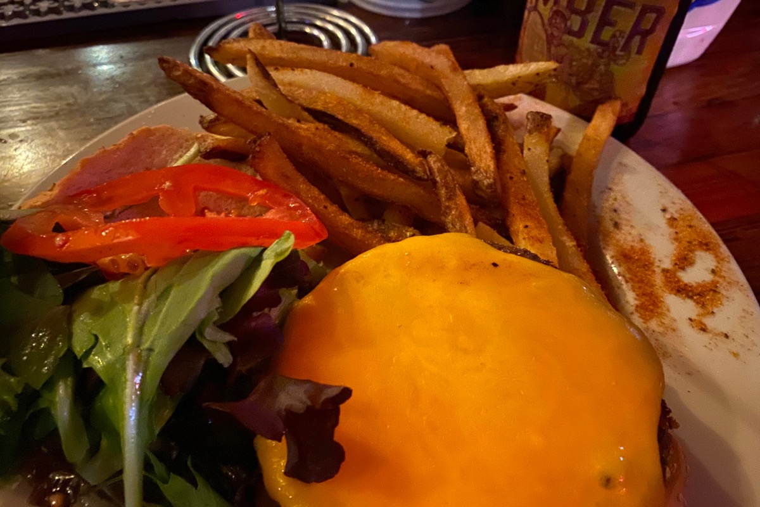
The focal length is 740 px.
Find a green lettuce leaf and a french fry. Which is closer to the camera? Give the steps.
Green lettuce leaf: at (66, 409), depth ≈ 19.4 cm
French fry: at (304, 141), depth ≈ 26.6 cm
Depths: 19.4 < 26.6
Closer to the camera: green lettuce leaf
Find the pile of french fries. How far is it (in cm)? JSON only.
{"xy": [402, 142], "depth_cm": 28.3}
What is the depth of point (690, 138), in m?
0.368
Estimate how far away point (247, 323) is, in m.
0.203
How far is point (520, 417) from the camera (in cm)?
18.6
